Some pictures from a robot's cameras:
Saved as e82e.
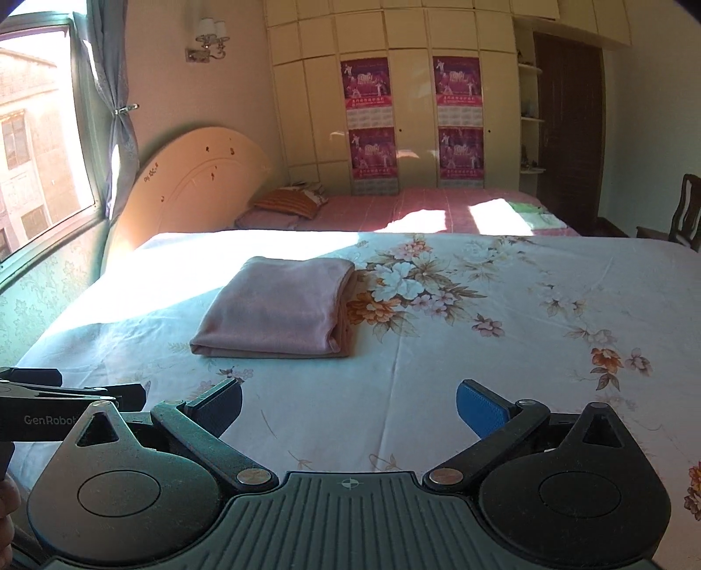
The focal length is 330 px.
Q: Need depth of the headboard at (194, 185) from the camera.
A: ~5 feet.
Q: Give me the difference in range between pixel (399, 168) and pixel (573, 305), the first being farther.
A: ~7 feet.
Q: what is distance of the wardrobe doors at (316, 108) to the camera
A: ~8 feet.
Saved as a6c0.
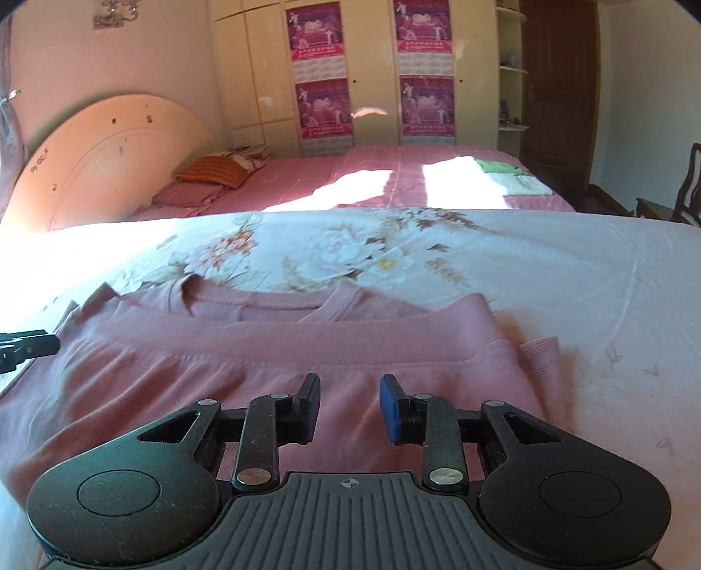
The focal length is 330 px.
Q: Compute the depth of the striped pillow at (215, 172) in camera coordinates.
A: ~5 feet.
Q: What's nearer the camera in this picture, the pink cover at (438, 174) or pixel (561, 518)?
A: Pixel (561, 518).
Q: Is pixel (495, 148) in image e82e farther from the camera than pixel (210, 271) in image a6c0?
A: Yep.
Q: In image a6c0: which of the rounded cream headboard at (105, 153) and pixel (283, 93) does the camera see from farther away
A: Pixel (283, 93).
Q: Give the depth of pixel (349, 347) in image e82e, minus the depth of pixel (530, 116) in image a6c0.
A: -6 feet.
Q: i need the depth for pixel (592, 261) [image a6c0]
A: ~1 foot.
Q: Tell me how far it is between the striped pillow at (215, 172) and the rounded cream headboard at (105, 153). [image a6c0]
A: ~2 feet.
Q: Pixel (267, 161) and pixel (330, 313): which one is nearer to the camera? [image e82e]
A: Pixel (330, 313).
